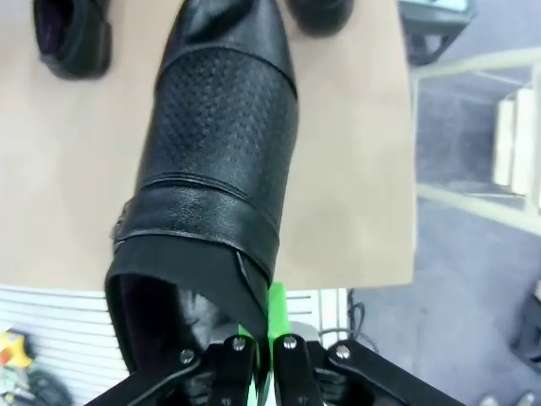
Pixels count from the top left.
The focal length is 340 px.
The spot at pixel [537, 356] lies at roughly 1184 mm from the camera.
The vector from the spot at pixel [469, 368] to the spot at pixel [443, 329] has a length of 338 mm.
The spot at pixel [537, 356] and the spot at pixel [509, 27] are 1526 mm apart.
Measured from the camera, the spot at pixel [97, 131] is 400 mm away.
Measured from the camera, the spot at pixel [509, 27] is 1076 mm away.
The Euclidean distance from the spot at pixel [501, 239] to the spot at pixel [151, 346] measures 1547 mm.
The estimated depth of the spot at pixel [501, 239] from the camera is 1254 mm.
Comparing the spot at pixel [151, 346] with the spot at pixel [443, 329], the nearer to the camera is the spot at pixel [151, 346].
